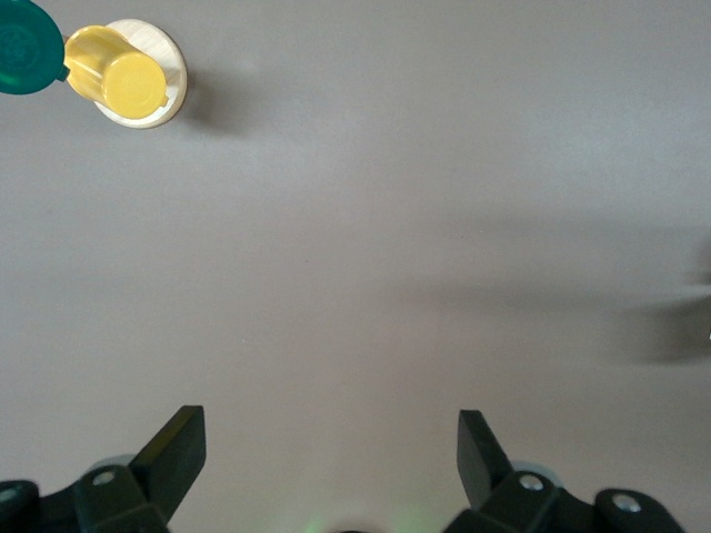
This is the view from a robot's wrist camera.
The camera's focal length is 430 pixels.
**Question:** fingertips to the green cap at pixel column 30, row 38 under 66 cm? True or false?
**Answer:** True

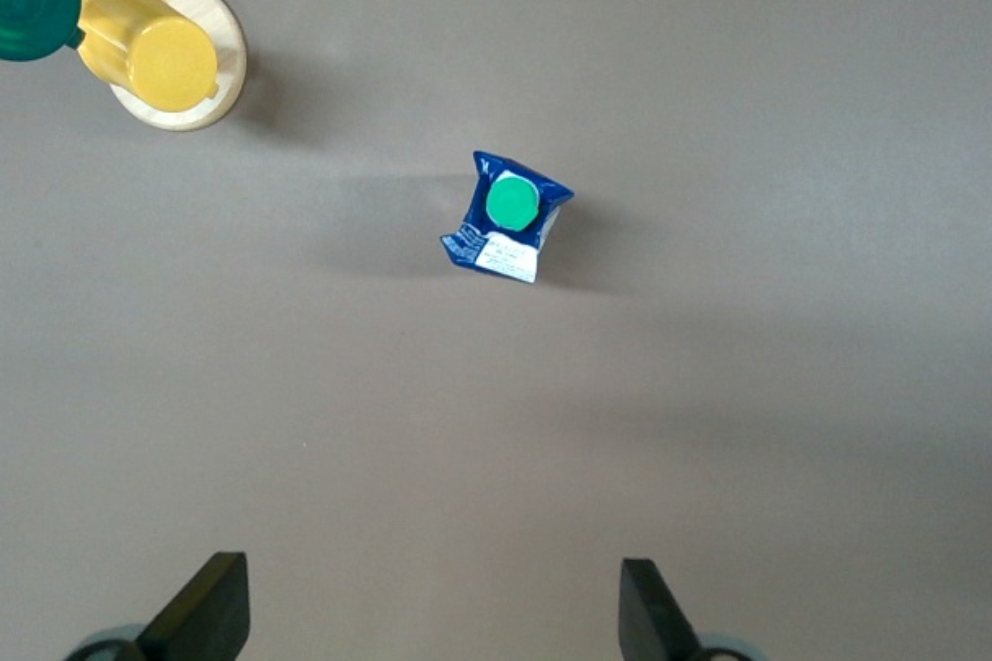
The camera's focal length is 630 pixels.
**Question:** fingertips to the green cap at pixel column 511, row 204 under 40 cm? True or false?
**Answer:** True

